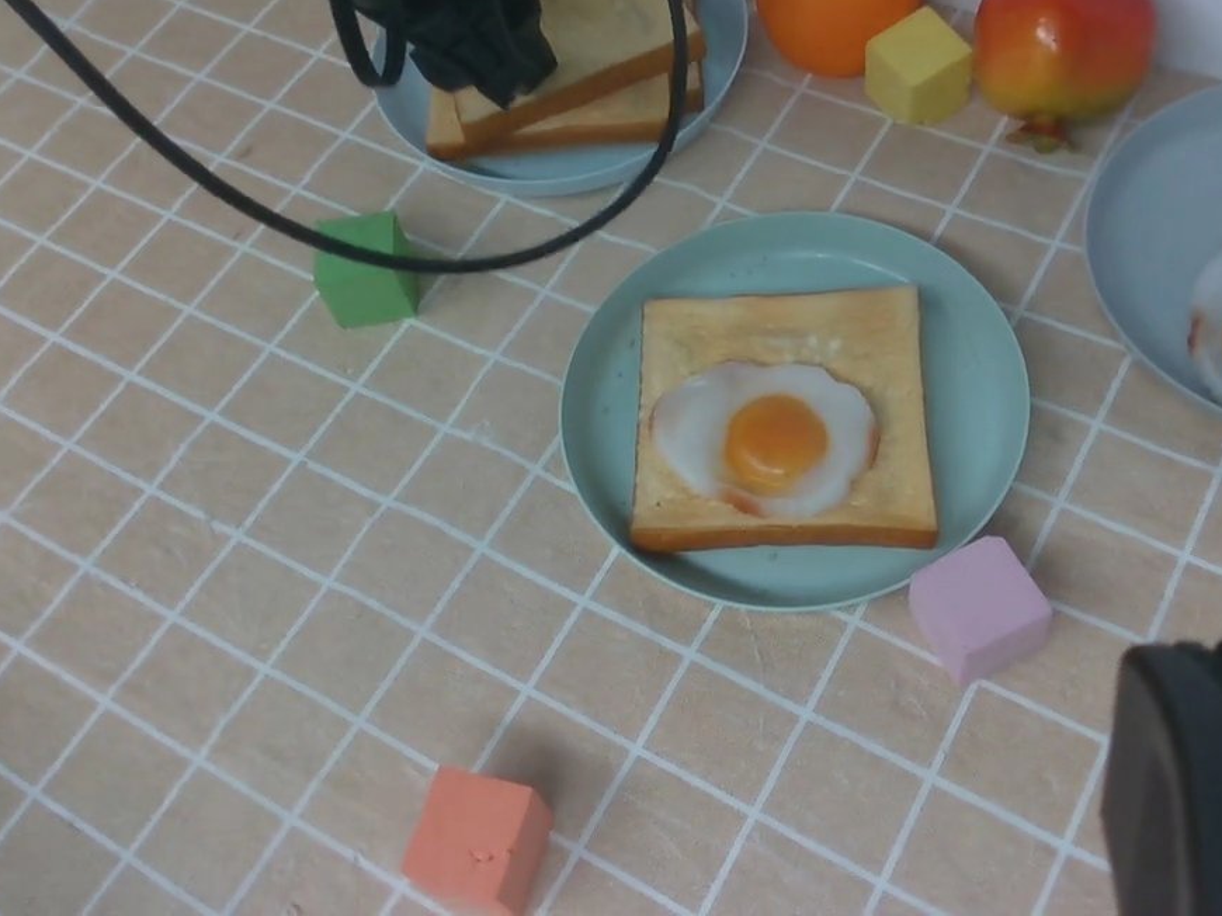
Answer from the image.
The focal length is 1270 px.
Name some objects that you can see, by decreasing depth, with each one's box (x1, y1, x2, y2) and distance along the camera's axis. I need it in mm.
yellow block: [865, 7, 972, 125]; 575 mm
green block: [313, 211, 420, 329]; 557 mm
green plate: [560, 212, 1030, 611]; 520 mm
bread slice: [629, 285, 938, 554]; 520 mm
fried egg: [650, 361, 879, 517]; 479 mm
pink block: [909, 537, 1052, 686]; 439 mm

